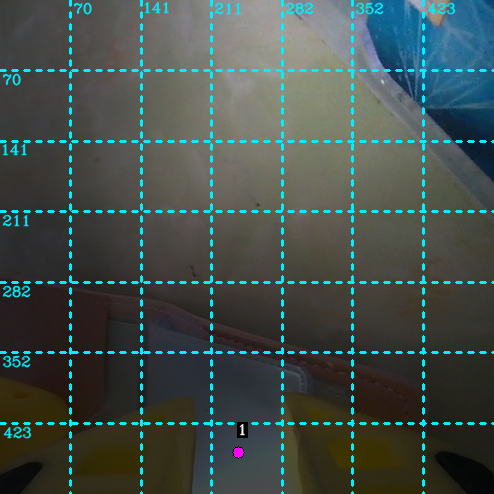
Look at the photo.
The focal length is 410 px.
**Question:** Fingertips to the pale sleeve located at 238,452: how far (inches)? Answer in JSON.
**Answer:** {"value_in": 1.2}

